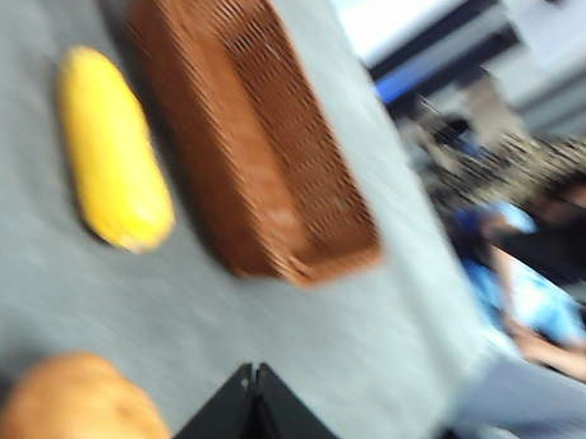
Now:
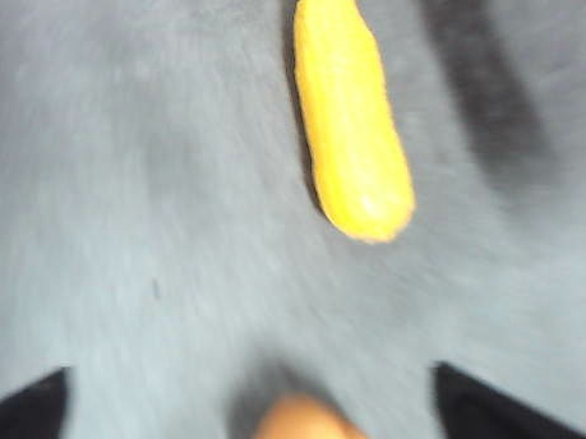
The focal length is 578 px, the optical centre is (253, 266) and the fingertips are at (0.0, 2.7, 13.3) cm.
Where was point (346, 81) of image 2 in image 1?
[112, 110]
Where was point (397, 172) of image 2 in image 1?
[157, 187]
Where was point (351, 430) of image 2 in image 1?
[124, 378]
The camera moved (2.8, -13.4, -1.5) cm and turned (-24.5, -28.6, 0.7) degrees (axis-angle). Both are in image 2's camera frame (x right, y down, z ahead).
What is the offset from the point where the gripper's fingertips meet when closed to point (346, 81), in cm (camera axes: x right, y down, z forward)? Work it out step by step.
Match in image 1: (112, 110)
Lens distortion: small
With the camera's turn undone = (112, 110) rotated by (24.5, 28.6, -0.7) degrees = (409, -218)
Disparity in y = -218 - 81 = -299 px
Pixels from centre = -218 - 266 = -484 px
Depth = (focal length * move down - pixels from centre * move ahead) / disparity = (578 * (-13.4) - (-484) * (-1.5)) / (-299) = (-7745.2 - 726) / (-299) = -8471.2 / (-299) = 28.3 cm
Right of the camera = (x - centre x) * depth / focal length = (346 - 253) * 28.3 / 578 = 4.6 cm
Down from the camera = (y - centre y) * depth / focal length = (81 - 266) * 28.3 / 578 = -9.1 cm
From the fingertips = (right, down, depth) - fingertips = (4.6, -9.1, 28.3) - (0.0, 2.7, 13.3) = (4.6, -11.8, 15.0) cm
If I closed now, would that point be between the fingertips? no
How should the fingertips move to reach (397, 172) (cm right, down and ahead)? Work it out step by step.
Match in image 1: (157, 187)
Lens distortion: small
With the camera's turn undone = (157, 187) rotated by (24.5, 28.6, -0.7) degrees = (466, -117)
Disparity in y = -117 - 172 = -289 px
Pixels from centre = -117 - 266 = -383 px
Depth = (focal length * move down - pixels from centre * move ahead) / disparity = (578 * (-13.4) - (-383) * (-1.5)) / (-289) = (-7745.2 - 574.5) / (-289) = -8319.7 / (-289) = 28.8 cm
Right of the camera = (x - centre x) * depth / focal length = (397 - 253) * 28.8 / 578 = 7.2 cm
Down from the camera = (y - centre y) * depth / focal length = (172 - 266) * 28.8 / 578 = -4.7 cm
From the fingertips = (right, down, depth) - fingertips = (7.2, -4.7, 28.8) - (0.0, 2.7, 13.3) = (7.2, -7.4, 15.5) cm
If I closed now, would that point be between the fingertips? no
